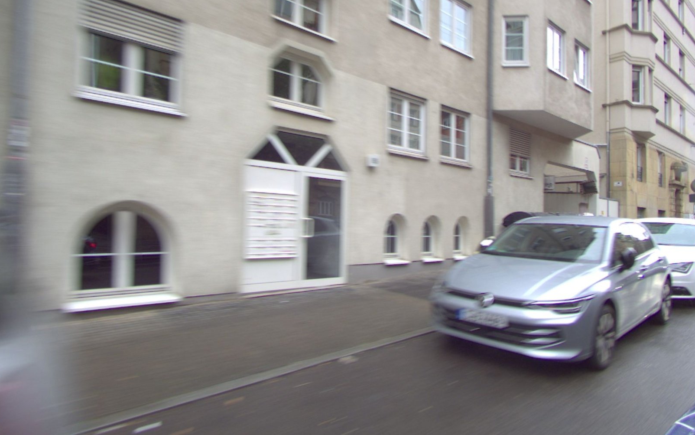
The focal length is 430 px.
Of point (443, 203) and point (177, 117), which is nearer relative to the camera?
point (177, 117)

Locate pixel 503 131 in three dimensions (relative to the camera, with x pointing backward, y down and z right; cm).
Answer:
(-1182, -228, 429)

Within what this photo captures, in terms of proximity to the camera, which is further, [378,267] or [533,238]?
[378,267]

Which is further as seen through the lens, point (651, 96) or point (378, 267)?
point (651, 96)

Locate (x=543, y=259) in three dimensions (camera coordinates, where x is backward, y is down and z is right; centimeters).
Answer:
(-480, 44, 218)

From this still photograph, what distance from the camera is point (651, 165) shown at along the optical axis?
20.3 m

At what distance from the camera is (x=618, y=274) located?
4.56 m

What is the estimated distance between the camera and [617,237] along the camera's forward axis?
4978mm

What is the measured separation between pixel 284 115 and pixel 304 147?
2.61 meters

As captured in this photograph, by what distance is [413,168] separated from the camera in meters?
9.36

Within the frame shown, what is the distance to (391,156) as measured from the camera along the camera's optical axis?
350 inches

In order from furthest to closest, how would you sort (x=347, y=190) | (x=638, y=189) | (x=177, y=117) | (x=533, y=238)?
1. (x=638, y=189)
2. (x=347, y=190)
3. (x=533, y=238)
4. (x=177, y=117)

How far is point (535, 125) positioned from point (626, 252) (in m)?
9.28

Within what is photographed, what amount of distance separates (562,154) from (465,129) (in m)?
5.24

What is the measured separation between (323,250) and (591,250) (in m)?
5.09

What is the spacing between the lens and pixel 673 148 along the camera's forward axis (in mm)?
23221

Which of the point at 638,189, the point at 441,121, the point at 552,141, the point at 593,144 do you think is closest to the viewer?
the point at 441,121

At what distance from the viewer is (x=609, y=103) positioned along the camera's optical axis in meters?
19.0

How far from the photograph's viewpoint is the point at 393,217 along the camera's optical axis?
30.5 feet

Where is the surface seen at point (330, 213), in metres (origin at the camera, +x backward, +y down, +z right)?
(-9.06, -0.08, -0.37)

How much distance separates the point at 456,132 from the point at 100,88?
848 centimetres

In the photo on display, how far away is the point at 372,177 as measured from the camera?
28.1ft

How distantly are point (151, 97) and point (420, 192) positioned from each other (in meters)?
5.70
